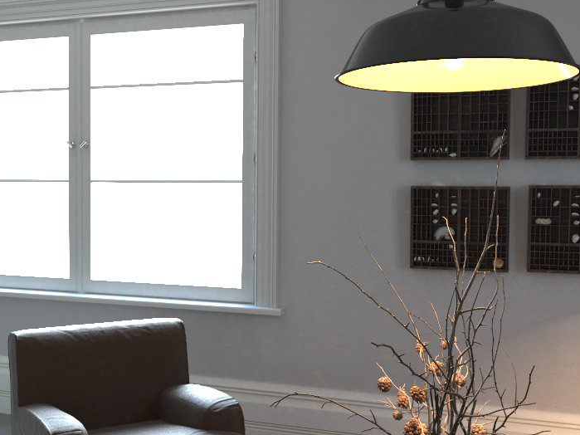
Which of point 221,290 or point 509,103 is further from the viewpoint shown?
point 221,290

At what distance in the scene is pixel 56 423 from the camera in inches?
105

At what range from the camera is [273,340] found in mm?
4025

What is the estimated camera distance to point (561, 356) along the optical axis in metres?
3.61

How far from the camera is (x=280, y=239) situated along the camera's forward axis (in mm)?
3992

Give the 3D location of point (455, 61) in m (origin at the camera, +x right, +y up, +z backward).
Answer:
(0.34, 0.32, -1.56)

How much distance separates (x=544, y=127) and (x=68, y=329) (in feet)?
7.90

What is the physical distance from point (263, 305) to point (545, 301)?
1.43 metres

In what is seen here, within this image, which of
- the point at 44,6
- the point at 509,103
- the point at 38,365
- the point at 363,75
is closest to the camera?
the point at 363,75

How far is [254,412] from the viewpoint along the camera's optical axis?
4.03 m

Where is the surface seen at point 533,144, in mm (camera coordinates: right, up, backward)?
(1146, 343, -3556)

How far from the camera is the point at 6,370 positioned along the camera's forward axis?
451cm

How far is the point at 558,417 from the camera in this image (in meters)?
3.61

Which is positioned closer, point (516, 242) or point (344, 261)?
point (516, 242)

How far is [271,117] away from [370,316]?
46.4 inches

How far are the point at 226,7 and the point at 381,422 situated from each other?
7.84 ft

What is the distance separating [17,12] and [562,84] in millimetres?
3123

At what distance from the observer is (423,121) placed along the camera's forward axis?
12.3 ft

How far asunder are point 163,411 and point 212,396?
0.35 metres

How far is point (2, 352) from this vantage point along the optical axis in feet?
14.9

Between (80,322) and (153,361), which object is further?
(80,322)

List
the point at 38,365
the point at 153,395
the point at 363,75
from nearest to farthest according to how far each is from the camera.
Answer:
the point at 363,75 < the point at 38,365 < the point at 153,395

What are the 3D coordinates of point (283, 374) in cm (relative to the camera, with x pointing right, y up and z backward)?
(-4, -86, -401)
